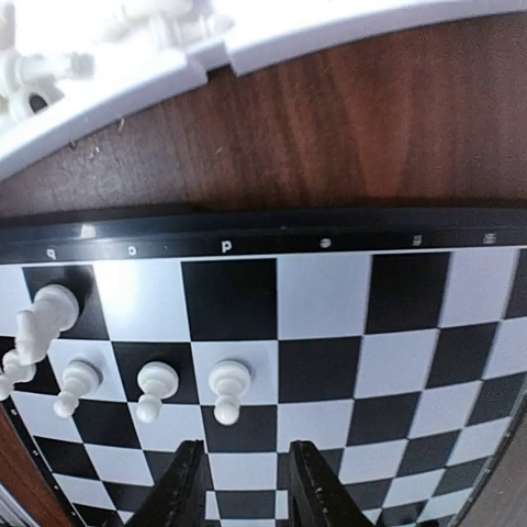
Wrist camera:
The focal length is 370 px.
Prompt: Which way, up or down in its own camera frame, should the end effector shift to point directly at the white plastic tray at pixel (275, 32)?
A. up
B. down
Response: A. up

Prompt: how far to the board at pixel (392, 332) from the fingertips
A. 7.2 cm
B. 3.6 cm
Response: A. 7.2 cm

Prompt: Give me the side offset to the white plastic tray, measured from the fingertips. Measure in centimetres.
Response: right: 0.6 cm

Prompt: What distance is the white plastic tray from the camera at?
A. 7.3 cm
B. 3.7 cm
C. 28.6 cm
D. 14.5 cm
Response: A. 7.3 cm

